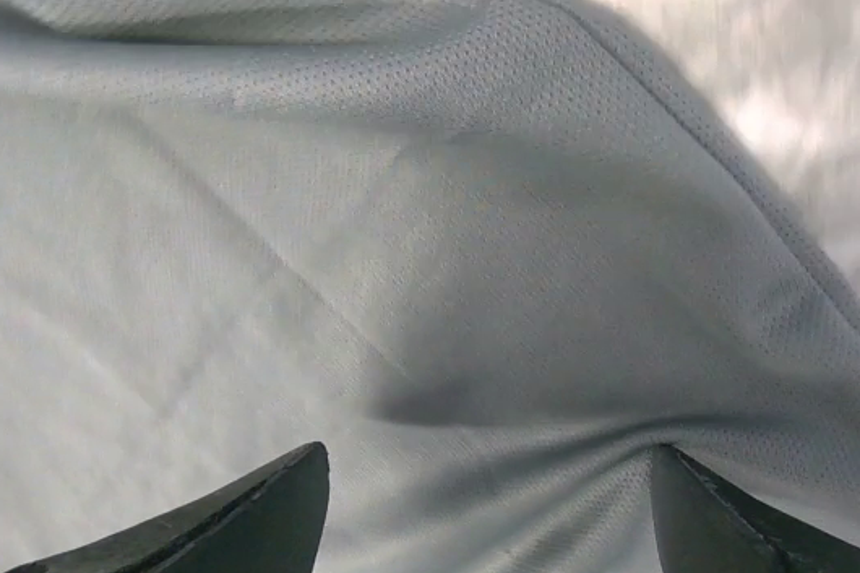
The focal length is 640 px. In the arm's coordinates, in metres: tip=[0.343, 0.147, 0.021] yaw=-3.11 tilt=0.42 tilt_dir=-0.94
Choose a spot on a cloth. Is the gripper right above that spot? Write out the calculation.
Cloth: at (448, 237)
Going straight down, the gripper lands at: (498, 434)
Gap right in the image ≈ -0.009 m
Gap up in the image ≈ 0.048 m
Image right, in the arm's axes = (cos(yaw), sin(yaw)) = (cos(-3.11), sin(-3.11)) = (-1.000, -0.032)
Image up, in the arm's axes = (-sin(yaw), cos(yaw)) = (0.032, -1.000)
Move = gap right × image right + gap up × image up = -0.009 × (-1.000, -0.032) + 0.048 × (0.032, -1.000) = (0.011, -0.048) m
Goal = tip + move = (0.343, 0.147) + (0.011, -0.048) = (0.354, 0.099) m
Distance to move = √(0.011² + (-0.048)²) = 0.049 m
Lined up (within 0.02 m)? 0.049 ≥ 0.02, so no
